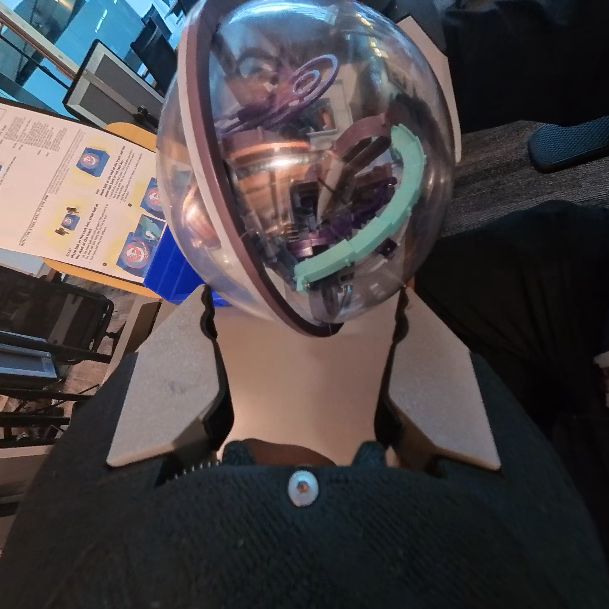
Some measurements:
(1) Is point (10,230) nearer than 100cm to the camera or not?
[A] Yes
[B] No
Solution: A
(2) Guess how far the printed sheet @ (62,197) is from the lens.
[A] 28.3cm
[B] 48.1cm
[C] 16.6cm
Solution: B
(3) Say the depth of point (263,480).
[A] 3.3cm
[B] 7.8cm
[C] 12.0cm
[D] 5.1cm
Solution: D
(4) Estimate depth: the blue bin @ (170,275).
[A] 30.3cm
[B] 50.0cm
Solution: B
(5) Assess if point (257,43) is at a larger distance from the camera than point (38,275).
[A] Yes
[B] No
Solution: B
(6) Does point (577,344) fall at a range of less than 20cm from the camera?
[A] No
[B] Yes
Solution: A
